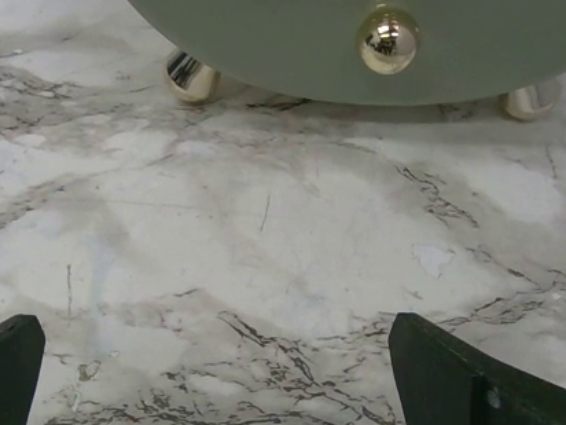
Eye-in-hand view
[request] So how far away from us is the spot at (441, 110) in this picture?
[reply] 0.288 m
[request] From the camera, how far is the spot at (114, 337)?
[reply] 0.209 m
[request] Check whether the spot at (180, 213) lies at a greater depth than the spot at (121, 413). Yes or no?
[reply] Yes
